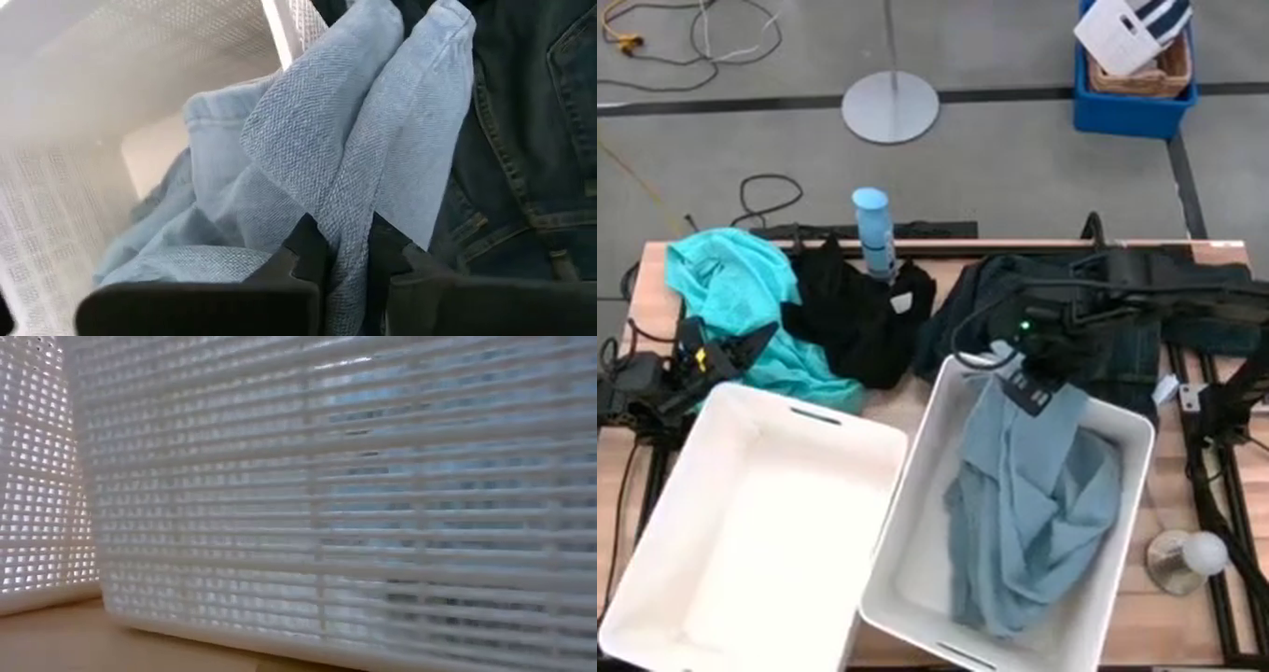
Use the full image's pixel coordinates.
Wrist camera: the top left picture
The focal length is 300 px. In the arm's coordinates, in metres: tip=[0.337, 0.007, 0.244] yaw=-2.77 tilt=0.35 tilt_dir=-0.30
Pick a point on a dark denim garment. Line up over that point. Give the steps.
Dark denim garment: at (522, 140)
Spot straight below the gripper: (331, 221)
Gap right in the picture ≈ 0.144 m
Gap up in the picture ≈ 0.022 m
Picture right, in the arm's axes = (cos(yaw), sin(yaw)) = (cos(-2.77), sin(-2.77)) = (-0.932, -0.363)
Picture up, in the arm's axes = (-sin(yaw), cos(yaw)) = (0.363, -0.932)
Move = gap right * picture right + gap up * picture up = 0.144 * (-0.932, -0.363) + 0.022 * (0.363, -0.932) = (-0.126, -0.073) m
New position = tip + move = (0.337, 0.007) + (-0.126, -0.073) = (0.211, -0.066) m
Distance to move = sqrt((-0.126)^2 + (-0.073)^2) = 0.146 m
Lined up before the move (within 0.02 m)? 0.146 >= 0.02, so no
